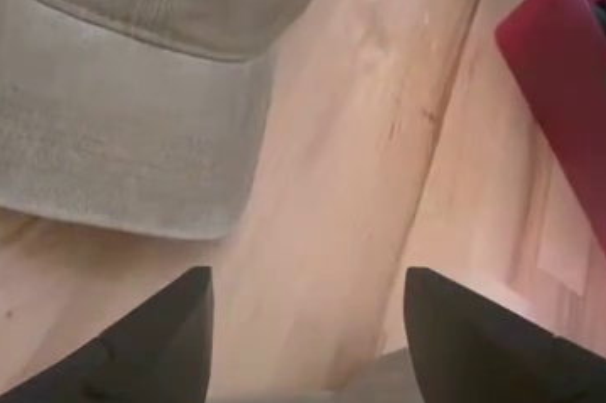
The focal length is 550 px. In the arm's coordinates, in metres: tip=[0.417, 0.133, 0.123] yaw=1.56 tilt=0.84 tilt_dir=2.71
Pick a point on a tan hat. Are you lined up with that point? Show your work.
Tan hat: at (115, 58)
Where the gripper would land if it went straight down: (152, 355)
Gap right in the picture: about -0.034 m
Gap up in the picture: about 0.102 m
Picture right, in the arm's axes = (cos(yaw), sin(yaw)) = (cos(1.56), sin(1.56)) = (0.011, 1.000)
Picture up, in the arm's axes = (-sin(yaw), cos(yaw)) = (-1.000, 0.011)
Move = gap right * picture right + gap up * picture up = -0.034 * (0.011, 1.000) + 0.102 * (-1.000, 0.011) = (-0.102, -0.033) m
New position = tip + move = (0.417, 0.133) + (-0.102, -0.033) = (0.315, 0.100) m
Length of the move = sqrt((-0.102)^2 + (-0.033)^2) = 0.107 m
Lined up (within 0.02 m)? 0.107 >= 0.02, so no
